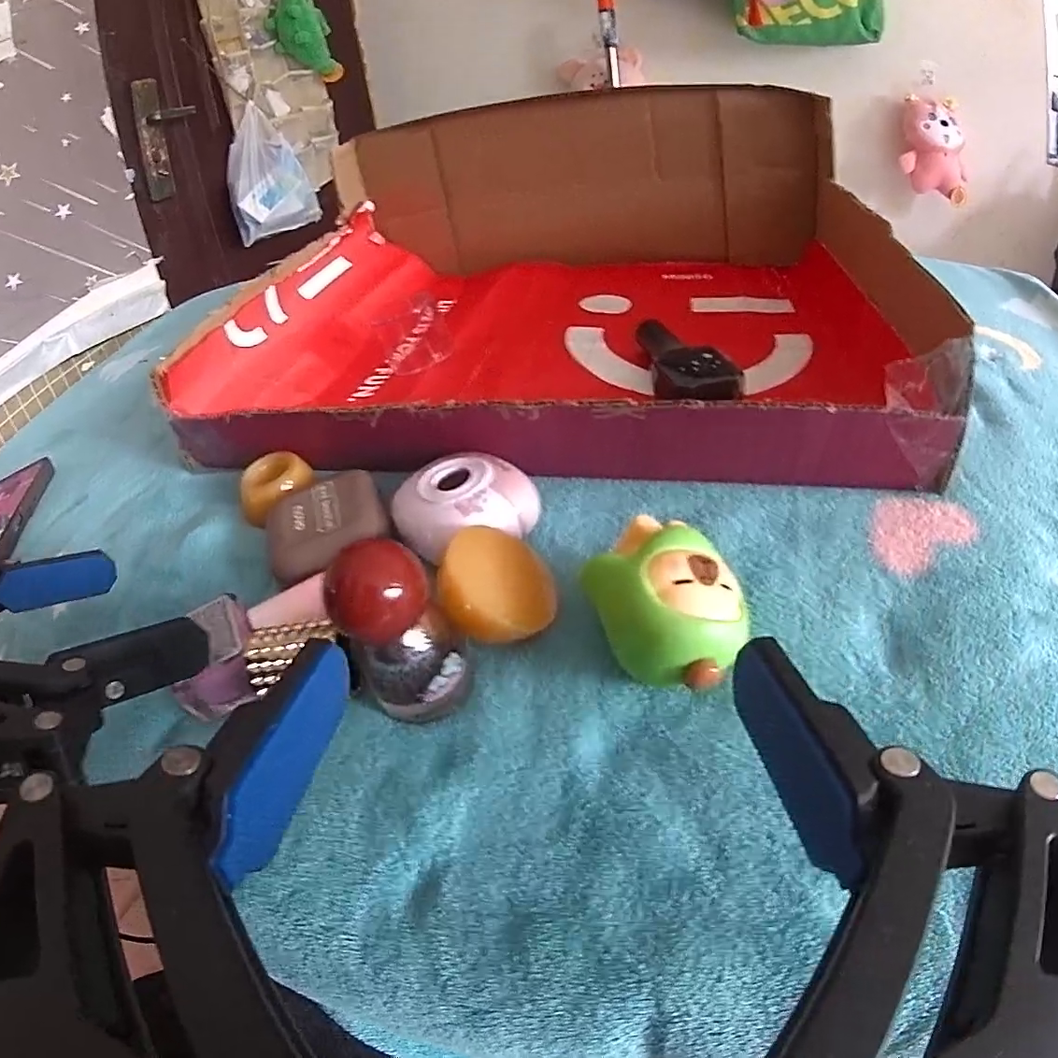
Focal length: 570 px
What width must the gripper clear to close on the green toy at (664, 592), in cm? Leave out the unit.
3.6
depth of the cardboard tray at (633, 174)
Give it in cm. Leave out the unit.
36.3
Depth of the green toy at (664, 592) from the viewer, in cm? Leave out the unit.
13.6
